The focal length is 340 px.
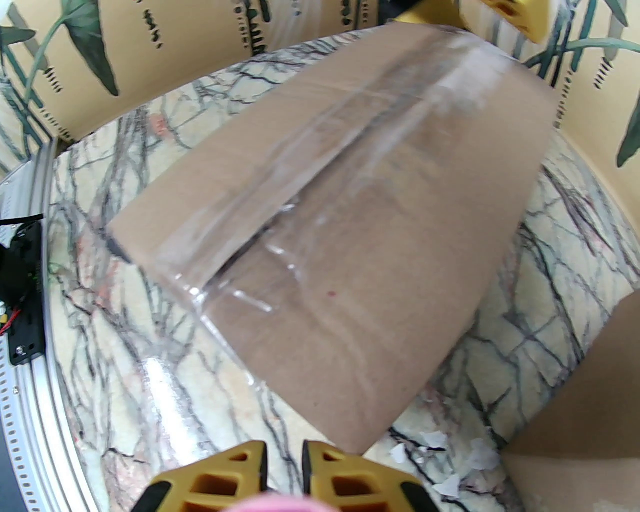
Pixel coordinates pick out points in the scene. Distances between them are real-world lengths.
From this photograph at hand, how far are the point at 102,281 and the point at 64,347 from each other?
0.279 ft

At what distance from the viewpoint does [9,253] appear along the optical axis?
29.2 centimetres

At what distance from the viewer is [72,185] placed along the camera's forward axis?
1.285 ft

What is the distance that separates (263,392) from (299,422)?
36 mm

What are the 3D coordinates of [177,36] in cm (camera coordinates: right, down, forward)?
(-18.5, -37.3, 44.3)

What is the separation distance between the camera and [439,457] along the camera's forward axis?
20.1 centimetres

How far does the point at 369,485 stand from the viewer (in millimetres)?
65

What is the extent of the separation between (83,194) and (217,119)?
20.6cm

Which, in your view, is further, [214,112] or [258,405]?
[214,112]

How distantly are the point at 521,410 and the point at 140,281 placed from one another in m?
0.369

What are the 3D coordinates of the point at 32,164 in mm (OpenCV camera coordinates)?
(-464, -171, 448)

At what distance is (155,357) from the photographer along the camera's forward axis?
0.268 metres

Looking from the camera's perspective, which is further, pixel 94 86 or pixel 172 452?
pixel 94 86

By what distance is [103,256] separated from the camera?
326mm

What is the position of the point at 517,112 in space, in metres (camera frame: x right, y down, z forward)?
(0.123, -0.078, 0.132)

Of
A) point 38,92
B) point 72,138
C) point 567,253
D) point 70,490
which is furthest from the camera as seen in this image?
point 72,138

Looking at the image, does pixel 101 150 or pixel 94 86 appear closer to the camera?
pixel 101 150

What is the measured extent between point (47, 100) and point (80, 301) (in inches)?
15.44

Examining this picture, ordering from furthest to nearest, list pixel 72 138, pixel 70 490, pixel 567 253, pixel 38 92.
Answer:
1. pixel 72 138
2. pixel 38 92
3. pixel 567 253
4. pixel 70 490

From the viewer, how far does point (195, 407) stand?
0.245 metres

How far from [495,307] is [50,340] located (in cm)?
44.4

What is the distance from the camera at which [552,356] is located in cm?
21.5

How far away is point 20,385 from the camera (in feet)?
0.870
